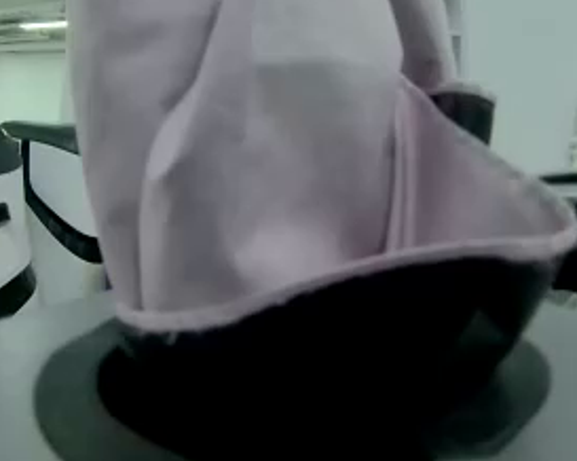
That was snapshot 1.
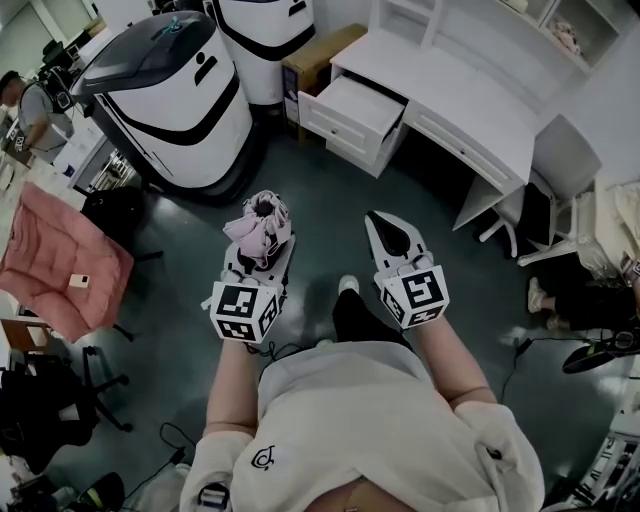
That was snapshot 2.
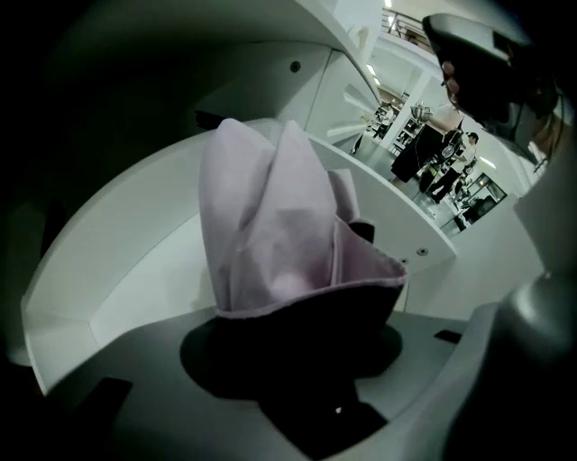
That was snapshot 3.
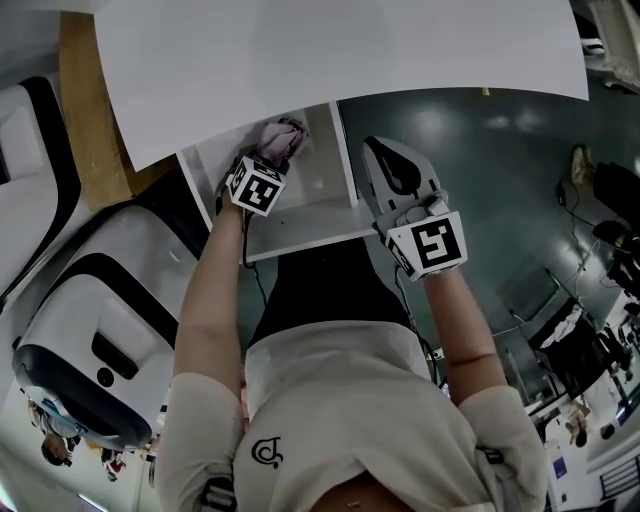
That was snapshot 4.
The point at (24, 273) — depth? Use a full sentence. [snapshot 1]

The point at (24, 273) has a depth from the camera of 801 millimeters.

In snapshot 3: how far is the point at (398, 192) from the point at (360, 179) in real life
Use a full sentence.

A straight line from the point at (360, 179) to the point at (398, 192) would be 46 millimeters long.

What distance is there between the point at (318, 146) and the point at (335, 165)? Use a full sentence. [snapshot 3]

Measured in 3D, the distance from the point at (318, 146) to the point at (335, 165) is 30 millimeters.

